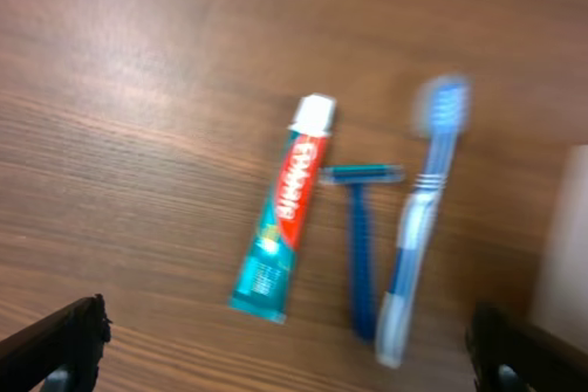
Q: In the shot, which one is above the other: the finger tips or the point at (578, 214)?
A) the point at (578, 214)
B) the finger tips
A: A) the point at (578, 214)
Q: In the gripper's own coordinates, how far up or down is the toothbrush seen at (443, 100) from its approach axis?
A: up: 16 mm
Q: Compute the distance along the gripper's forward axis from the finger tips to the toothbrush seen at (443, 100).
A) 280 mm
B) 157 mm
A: B) 157 mm
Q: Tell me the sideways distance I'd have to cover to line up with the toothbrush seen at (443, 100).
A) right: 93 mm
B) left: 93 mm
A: A) right: 93 mm
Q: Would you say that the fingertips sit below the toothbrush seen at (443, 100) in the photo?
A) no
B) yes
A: B) yes
